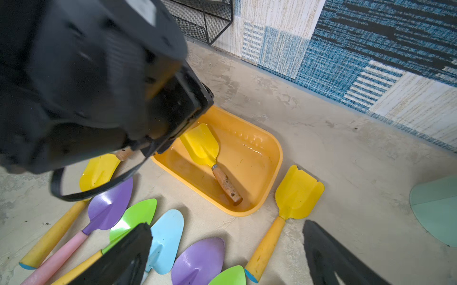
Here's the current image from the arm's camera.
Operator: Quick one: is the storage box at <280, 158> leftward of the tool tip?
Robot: no
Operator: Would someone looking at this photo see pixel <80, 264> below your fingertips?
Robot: yes
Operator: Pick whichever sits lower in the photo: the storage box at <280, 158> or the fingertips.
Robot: the fingertips
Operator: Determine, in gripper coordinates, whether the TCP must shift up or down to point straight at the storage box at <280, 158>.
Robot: down
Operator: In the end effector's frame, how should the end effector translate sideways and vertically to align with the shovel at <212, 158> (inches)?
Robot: 1.2 inches to the left, then 4.1 inches down
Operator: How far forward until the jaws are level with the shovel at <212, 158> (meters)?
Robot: 0.240 meters
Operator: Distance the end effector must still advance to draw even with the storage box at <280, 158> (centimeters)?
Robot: 20.0 centimeters
